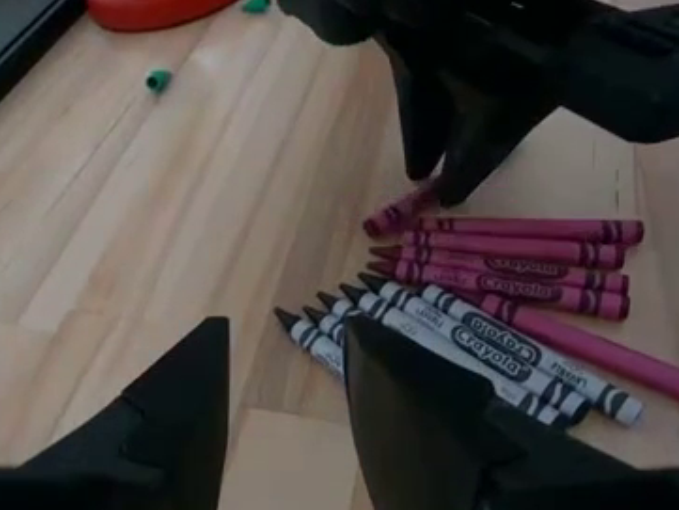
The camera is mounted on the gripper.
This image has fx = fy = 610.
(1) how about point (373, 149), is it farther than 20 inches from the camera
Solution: No.
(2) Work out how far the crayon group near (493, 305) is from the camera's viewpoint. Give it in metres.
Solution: 0.230 metres.
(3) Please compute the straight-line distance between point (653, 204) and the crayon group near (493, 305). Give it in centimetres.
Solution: 8.6 centimetres.
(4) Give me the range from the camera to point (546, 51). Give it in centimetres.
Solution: 18.4 centimetres.
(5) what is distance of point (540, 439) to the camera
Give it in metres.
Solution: 0.069 metres.
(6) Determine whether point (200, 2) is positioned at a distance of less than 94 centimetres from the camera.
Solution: Yes.
